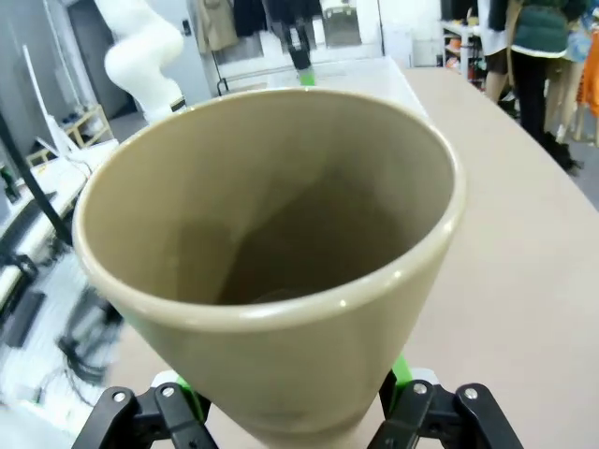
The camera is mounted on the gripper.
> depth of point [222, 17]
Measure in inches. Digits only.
122.4
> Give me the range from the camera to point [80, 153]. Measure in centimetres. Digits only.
107.0
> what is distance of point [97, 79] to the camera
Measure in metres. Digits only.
3.748
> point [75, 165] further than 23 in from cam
yes
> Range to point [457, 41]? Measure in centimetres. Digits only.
245.6
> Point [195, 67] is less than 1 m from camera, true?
no
